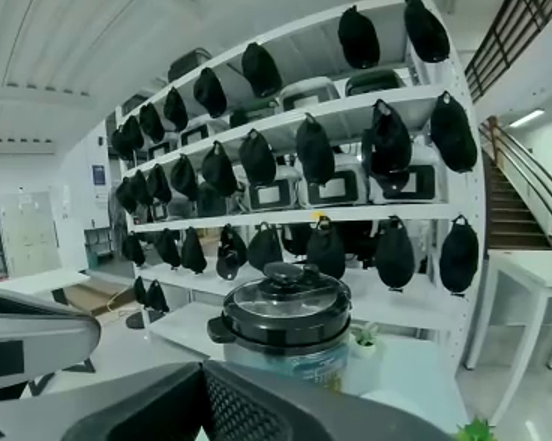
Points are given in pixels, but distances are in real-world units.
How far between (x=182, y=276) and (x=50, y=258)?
3.395m

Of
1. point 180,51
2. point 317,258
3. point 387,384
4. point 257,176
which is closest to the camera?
point 387,384

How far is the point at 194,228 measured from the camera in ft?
3.958

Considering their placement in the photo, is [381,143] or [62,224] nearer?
[381,143]

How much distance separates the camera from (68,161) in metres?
3.211

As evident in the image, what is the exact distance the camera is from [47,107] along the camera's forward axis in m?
1.937

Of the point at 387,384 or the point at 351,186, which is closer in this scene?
the point at 387,384

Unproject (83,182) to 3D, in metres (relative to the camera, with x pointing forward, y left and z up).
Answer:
(3.473, 3.758, 0.919)

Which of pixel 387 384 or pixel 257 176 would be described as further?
pixel 257 176

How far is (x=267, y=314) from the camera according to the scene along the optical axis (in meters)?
0.366

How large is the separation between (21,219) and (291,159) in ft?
13.613

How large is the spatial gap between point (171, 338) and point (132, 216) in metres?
0.994

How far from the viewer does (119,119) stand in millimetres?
1397

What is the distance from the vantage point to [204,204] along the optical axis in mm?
1359

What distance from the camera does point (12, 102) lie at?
4.396ft

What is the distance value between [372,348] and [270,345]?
1.236 ft

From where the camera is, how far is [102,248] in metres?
3.680

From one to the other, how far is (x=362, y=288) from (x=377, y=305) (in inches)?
7.40

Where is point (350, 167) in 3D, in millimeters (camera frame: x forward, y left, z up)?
(1080, -344, 243)

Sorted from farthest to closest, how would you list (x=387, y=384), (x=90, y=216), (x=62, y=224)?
(x=90, y=216) > (x=62, y=224) > (x=387, y=384)

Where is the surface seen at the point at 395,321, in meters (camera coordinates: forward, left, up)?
(0.865, -0.498, -0.381)

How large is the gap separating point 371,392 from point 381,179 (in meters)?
0.667

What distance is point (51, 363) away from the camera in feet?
0.202
